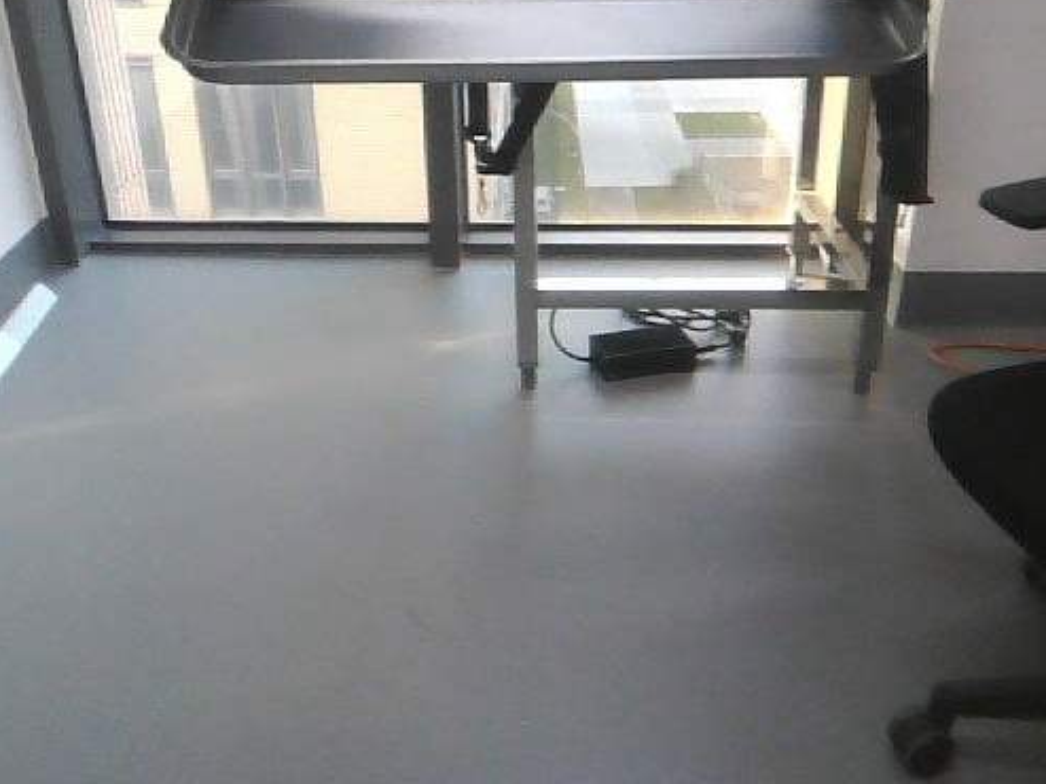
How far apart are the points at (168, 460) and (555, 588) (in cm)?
67.6
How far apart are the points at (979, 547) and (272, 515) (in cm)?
98.1
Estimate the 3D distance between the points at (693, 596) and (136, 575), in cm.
74.6
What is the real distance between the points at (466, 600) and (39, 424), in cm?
83.5
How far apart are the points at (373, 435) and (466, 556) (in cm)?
34.3
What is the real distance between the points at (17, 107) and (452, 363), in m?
1.10
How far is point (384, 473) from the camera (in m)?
1.61
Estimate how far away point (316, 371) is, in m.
1.87
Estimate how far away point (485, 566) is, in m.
1.40
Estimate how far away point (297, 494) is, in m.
1.56
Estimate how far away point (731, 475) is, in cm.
158.0
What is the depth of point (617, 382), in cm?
183.5
